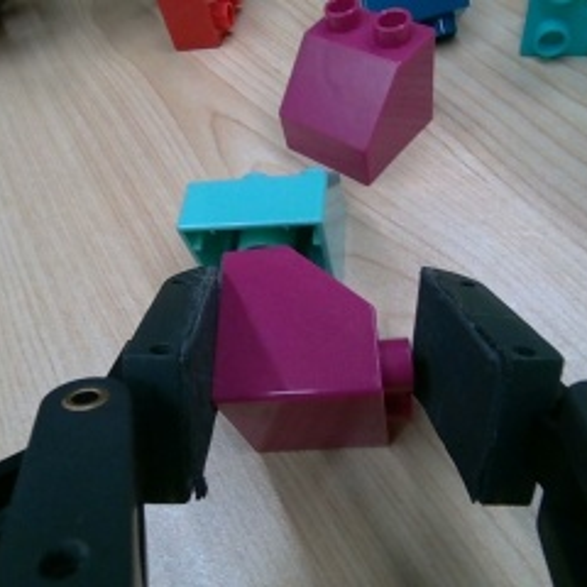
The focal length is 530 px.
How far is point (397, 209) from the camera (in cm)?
14.2
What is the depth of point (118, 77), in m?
0.21
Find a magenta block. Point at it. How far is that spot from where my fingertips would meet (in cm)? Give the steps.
Where the fingertips would meet: at (317, 324), depth ≈ 11.2 cm
Magenta block: at (358, 108), depth ≈ 13.8 cm
Forward = object depth − fingertip depth = 13.8 − 11.2 = 2.6 cm
Right of the fingertips ≈ 1.3 cm
Down from the fingertips ≈ -5.4 cm
Distance = √(forward² + right² + down²) = √(2.6² + 1.3² + (-5.4)²) = 6.1 cm
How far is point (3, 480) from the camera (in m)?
0.06
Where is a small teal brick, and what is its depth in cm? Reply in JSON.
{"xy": [573, 28], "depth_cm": 14.9}
